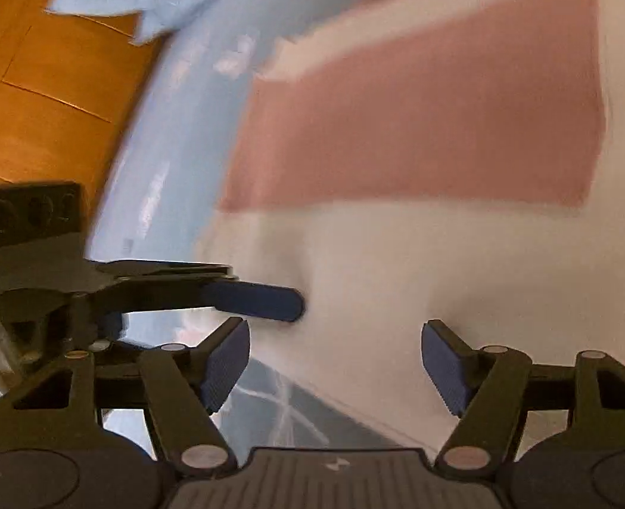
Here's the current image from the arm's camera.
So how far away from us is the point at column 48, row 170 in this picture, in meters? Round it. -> Its depth is about 1.10 meters.
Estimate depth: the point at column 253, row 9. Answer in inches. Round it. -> It's roughly 22 inches from the lens.
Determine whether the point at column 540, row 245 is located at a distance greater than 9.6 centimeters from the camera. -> Yes
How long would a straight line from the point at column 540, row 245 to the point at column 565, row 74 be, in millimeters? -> My estimate is 70 millimeters.
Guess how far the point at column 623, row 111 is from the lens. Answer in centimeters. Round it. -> The depth is 12 centimeters.
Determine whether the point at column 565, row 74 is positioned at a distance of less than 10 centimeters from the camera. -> No
